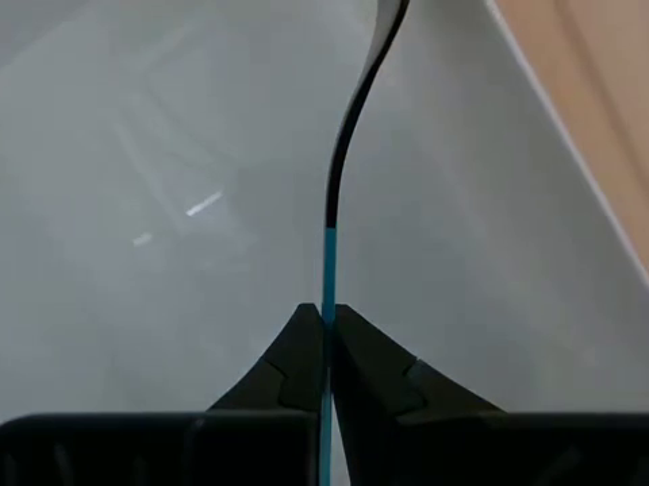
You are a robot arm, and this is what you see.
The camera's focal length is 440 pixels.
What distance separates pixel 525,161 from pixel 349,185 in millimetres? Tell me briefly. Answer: The straight-line distance between pixel 525,161 and pixel 349,185 is 54 millimeters.
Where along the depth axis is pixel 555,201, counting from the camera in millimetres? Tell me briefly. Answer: From where the picture was taken, pixel 555,201 is about 142 millimeters away.
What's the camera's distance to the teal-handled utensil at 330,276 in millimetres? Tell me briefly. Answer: The depth of the teal-handled utensil at 330,276 is 140 millimeters.
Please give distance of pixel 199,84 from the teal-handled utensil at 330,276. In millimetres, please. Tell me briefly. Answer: The straight-line distance between pixel 199,84 and the teal-handled utensil at 330,276 is 72 millimeters.
